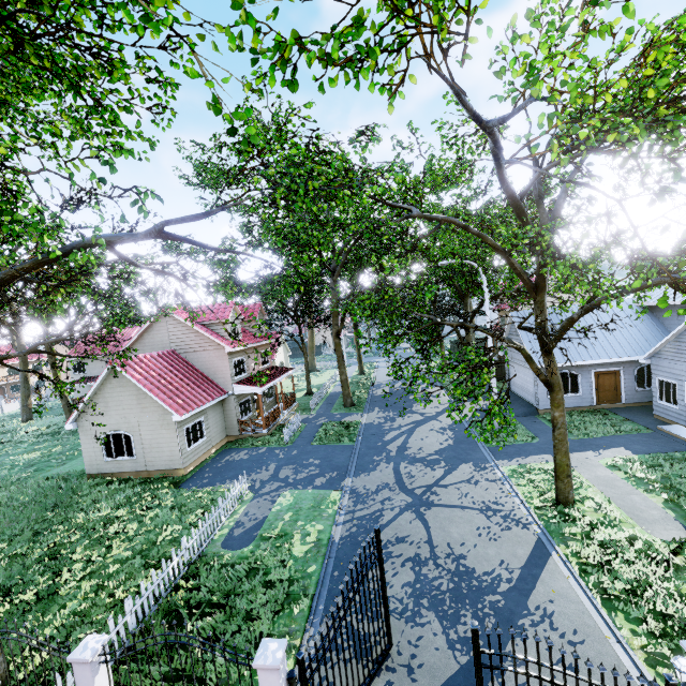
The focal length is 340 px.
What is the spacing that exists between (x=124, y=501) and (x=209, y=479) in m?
3.68

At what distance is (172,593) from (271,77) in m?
13.0

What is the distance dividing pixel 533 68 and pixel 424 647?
1096cm

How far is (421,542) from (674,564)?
6691mm

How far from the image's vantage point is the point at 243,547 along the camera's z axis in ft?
39.8

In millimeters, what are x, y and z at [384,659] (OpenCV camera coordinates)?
(911, 6994, 7574)

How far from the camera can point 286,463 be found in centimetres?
1878

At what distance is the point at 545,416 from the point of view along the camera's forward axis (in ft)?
69.2

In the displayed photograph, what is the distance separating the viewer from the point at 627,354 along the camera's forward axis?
20.4 m

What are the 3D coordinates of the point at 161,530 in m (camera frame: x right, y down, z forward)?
(-6.95, 7.16, 13.12)

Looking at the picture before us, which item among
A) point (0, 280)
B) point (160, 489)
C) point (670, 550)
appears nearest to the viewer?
point (0, 280)

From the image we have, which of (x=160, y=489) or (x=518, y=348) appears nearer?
(x=518, y=348)

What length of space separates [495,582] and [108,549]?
44.1 feet

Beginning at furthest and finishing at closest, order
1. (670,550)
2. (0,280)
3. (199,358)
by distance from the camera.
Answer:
1. (199,358)
2. (670,550)
3. (0,280)

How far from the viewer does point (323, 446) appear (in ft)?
68.2

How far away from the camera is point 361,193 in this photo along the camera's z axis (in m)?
7.09

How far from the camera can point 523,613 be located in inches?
330

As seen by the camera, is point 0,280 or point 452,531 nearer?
point 0,280

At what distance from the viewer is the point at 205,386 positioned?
21953mm

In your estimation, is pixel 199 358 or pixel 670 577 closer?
pixel 670 577

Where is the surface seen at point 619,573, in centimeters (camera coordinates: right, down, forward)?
(732, 613, 910)

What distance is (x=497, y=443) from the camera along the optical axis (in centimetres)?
922

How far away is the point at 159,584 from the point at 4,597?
4.93 meters
